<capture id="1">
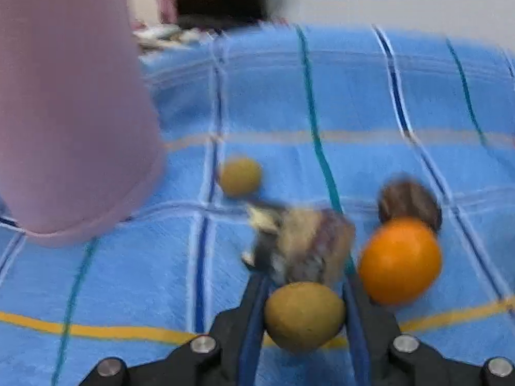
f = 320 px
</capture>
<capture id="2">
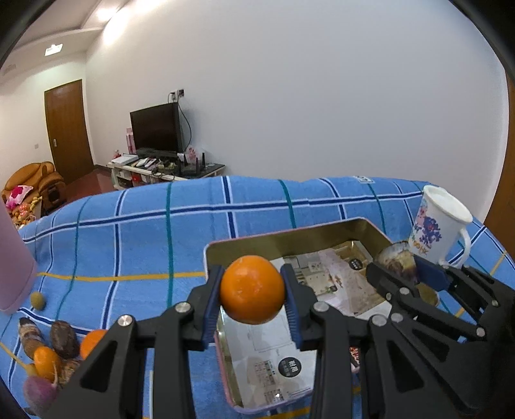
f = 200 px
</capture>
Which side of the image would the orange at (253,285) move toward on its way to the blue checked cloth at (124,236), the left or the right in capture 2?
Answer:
left
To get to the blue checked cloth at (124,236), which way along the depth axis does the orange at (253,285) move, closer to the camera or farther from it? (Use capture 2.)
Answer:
farther
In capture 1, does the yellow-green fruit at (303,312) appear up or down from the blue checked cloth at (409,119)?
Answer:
down
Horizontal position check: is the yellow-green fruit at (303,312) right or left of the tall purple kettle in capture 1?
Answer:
right
